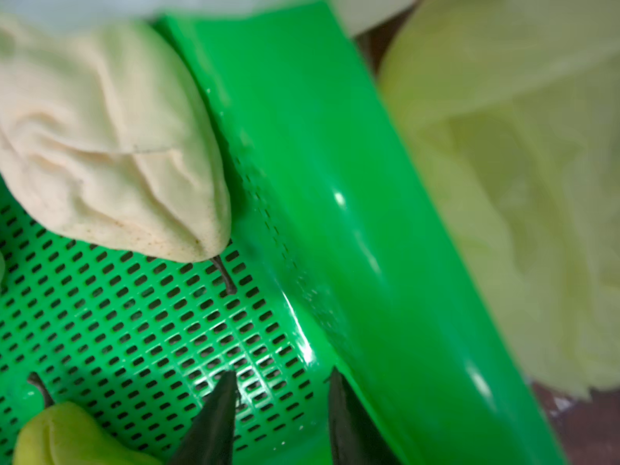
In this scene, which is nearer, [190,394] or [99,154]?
[99,154]

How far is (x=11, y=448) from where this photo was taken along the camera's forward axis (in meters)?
0.125

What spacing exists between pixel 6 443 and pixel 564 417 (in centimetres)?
29.5

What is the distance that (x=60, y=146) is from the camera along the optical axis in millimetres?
67

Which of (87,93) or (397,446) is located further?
(397,446)

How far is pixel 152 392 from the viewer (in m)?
0.129

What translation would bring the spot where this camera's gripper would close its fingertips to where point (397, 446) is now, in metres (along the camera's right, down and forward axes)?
(0.038, 0.012, -0.009)

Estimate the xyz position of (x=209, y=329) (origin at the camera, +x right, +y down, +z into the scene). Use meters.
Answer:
(-0.052, 0.046, 0.128)

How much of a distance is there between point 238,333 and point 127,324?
58 millimetres

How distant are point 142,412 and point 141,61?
0.506 ft

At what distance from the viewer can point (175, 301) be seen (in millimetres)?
125

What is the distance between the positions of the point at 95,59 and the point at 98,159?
25 millimetres

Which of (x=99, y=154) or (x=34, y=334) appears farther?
(x=34, y=334)

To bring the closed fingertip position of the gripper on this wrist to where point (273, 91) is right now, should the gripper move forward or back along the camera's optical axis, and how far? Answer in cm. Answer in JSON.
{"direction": "back", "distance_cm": 5.2}

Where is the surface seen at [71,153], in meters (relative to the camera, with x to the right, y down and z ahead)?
(-0.069, -0.021, 0.068)

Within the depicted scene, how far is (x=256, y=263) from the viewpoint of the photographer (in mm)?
127

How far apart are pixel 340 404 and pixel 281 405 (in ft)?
0.234

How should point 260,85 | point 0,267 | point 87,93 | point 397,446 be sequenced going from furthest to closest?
1. point 0,267
2. point 397,446
3. point 87,93
4. point 260,85

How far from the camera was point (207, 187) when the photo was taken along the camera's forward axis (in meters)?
0.087

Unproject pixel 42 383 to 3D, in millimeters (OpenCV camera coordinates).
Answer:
(-144, 76, 123)

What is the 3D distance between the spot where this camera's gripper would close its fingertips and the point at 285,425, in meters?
0.061

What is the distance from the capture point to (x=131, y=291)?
0.123m

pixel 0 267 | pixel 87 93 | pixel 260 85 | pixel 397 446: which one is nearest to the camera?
pixel 260 85

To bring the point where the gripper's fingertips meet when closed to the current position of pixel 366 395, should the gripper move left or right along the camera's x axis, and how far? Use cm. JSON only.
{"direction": "right", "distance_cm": 2.9}

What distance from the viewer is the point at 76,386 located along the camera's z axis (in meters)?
0.125

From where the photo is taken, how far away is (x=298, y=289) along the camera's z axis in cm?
12.2

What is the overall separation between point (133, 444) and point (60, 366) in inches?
2.20
